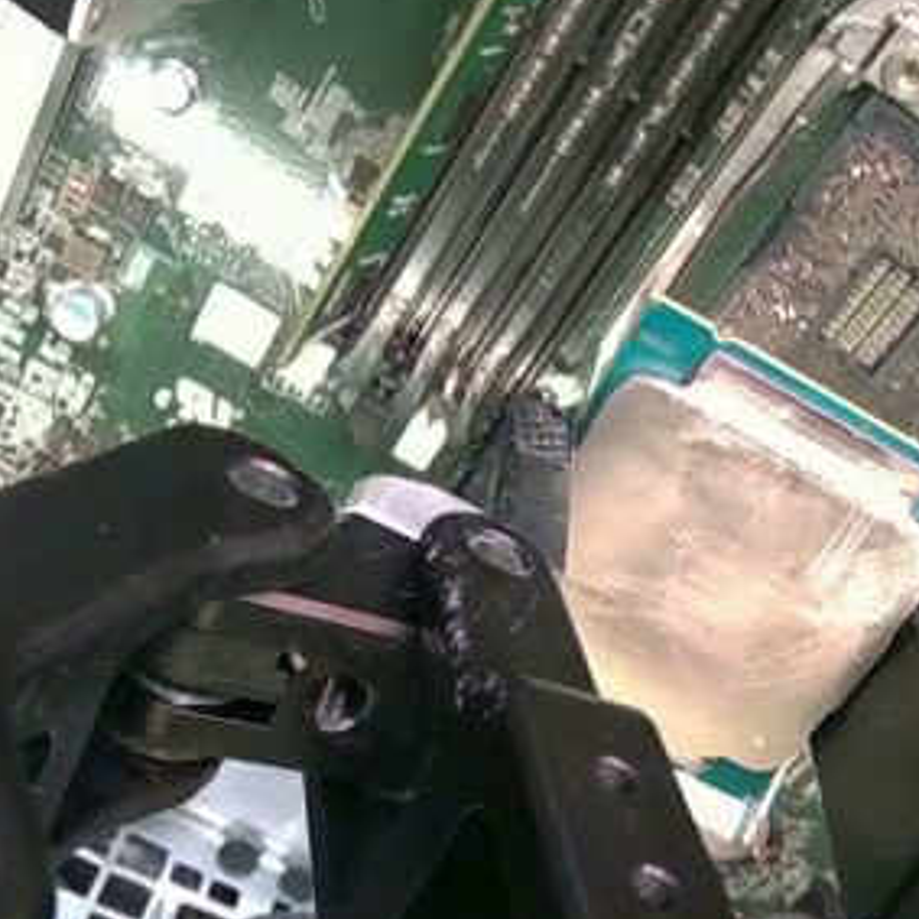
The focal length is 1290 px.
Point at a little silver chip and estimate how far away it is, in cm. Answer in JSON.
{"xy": [755, 524], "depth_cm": 13.9}
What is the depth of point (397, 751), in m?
0.108
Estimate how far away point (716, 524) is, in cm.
13.9
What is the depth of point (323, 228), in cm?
22.5
